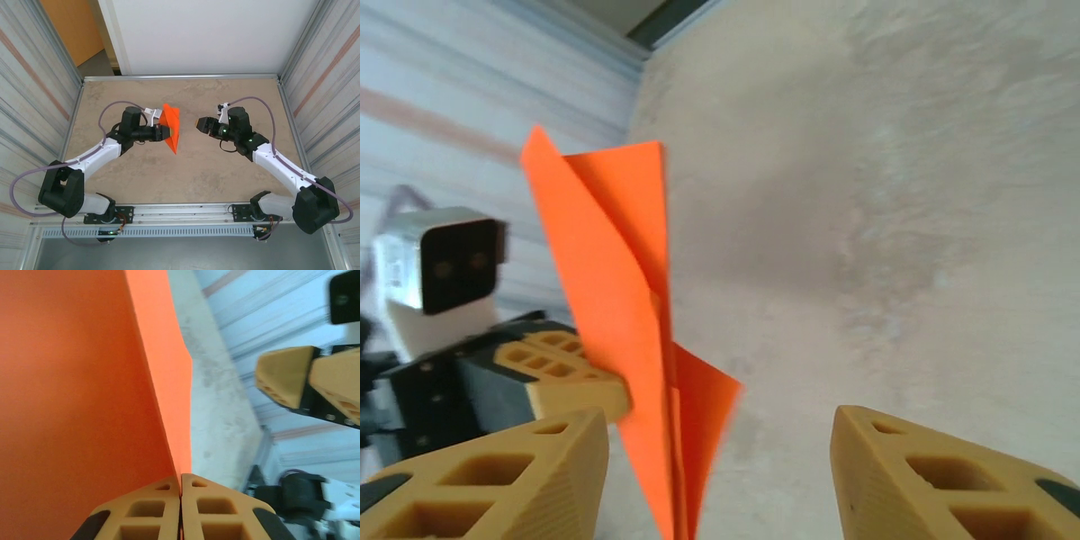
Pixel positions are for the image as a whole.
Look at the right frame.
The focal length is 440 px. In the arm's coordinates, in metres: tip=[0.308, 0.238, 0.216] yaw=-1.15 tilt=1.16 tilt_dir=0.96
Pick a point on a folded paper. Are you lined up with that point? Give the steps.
Folded paper: at (621, 316)
Spot straight below the gripper: (1045, 455)
Gap right in the image ≈ -0.087 m
Gap up in the image ≈ 0.051 m
Image right, in the arm's axes = (cos(yaw), sin(yaw)) = (cos(-1.15), sin(-1.15)) = (0.408, -0.913)
Image up, in the arm's axes = (-sin(yaw), cos(yaw)) = (0.913, 0.408)
Move = gap right × image right + gap up × image up = -0.087 × (0.408, -0.913) + 0.051 × (0.913, 0.408) = (0.011, 0.100) m
New position = tip + move = (0.308, 0.238) + (0.011, 0.100) = (0.319, 0.338) m
Distance to move = √(0.011² + 0.100²) = 0.101 m
Lined up (within 0.02 m)? 0.101 ≥ 0.02, so no
